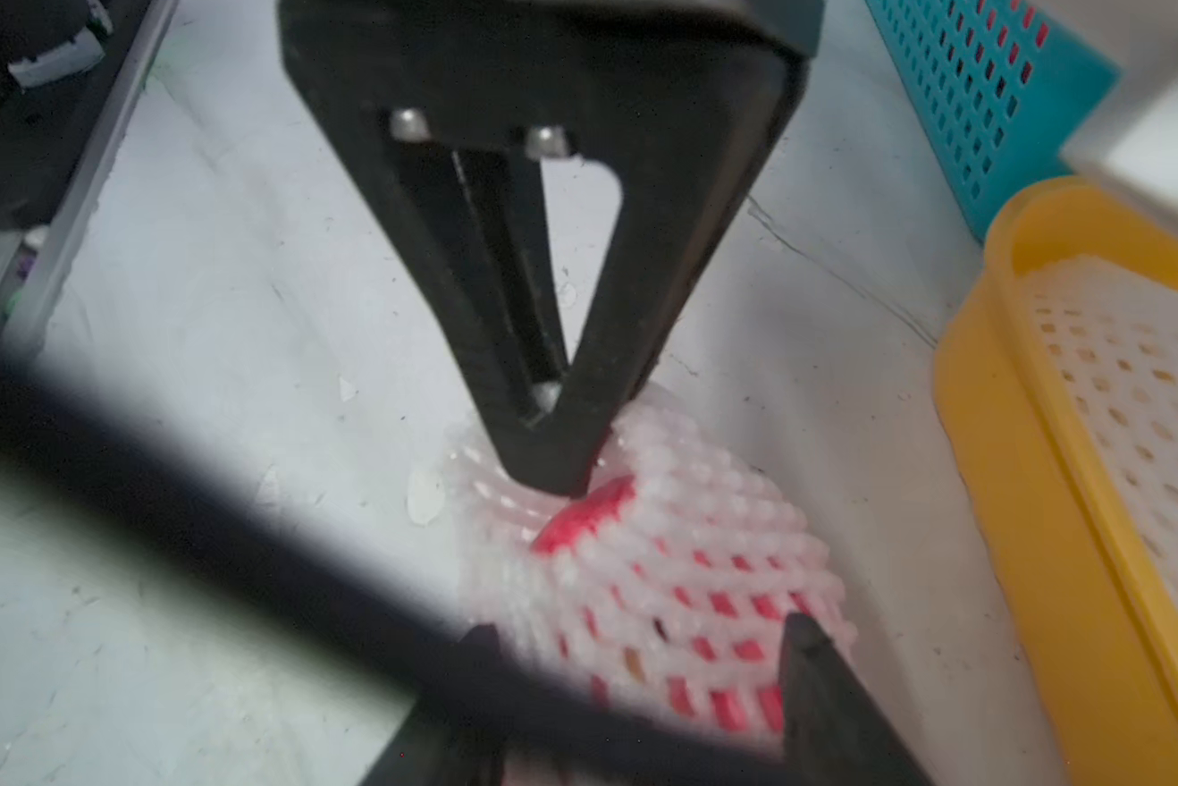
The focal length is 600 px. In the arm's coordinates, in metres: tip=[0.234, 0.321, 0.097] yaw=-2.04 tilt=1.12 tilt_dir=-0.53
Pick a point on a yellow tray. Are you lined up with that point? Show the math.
Yellow tray: at (1158, 765)
Going straight down, the gripper lands at: (637, 651)
Error right in the image ~ 0.113 m
Error up in the image ~ -0.011 m
Image right, in the arm's axes = (cos(yaw), sin(yaw)) = (cos(-2.04), sin(-2.04)) = (-0.452, -0.892)
Image up, in the arm's axes = (-sin(yaw), cos(yaw)) = (0.892, -0.452)
Move = error right * image right + error up * image up = 0.113 * (-0.452, -0.892) + (-0.011) * (0.892, -0.452) = (-0.061, -0.096) m
New position = tip + move = (0.234, 0.321) + (-0.061, -0.096) = (0.173, 0.225) m
Length of the move = sqrt((-0.061)**2 + (-0.096)**2) = 0.114 m
Lined up (within 0.02 m)? 0.114 >= 0.02, so no
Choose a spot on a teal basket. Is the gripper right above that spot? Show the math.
Teal basket: at (1004, 80)
Going straight down, the gripper lands at: (637, 651)
Error right in the image ~ 0.141 m
Error up in the image ~ 0.187 m
Image right, in the arm's axes = (cos(yaw), sin(yaw)) = (cos(-2.04), sin(-2.04)) = (-0.452, -0.892)
Image up, in the arm's axes = (-sin(yaw), cos(yaw)) = (0.892, -0.452)
Move = error right * image right + error up * image up = 0.141 * (-0.452, -0.892) + 0.187 * (0.892, -0.452) = (0.103, -0.210) m
New position = tip + move = (0.234, 0.321) + (0.103, -0.210) = (0.337, 0.111) m
Length of the move = sqrt(0.103**2 + (-0.210)**2) = 0.234 m
Lined up (within 0.02 m)? 0.234 >= 0.02, so no
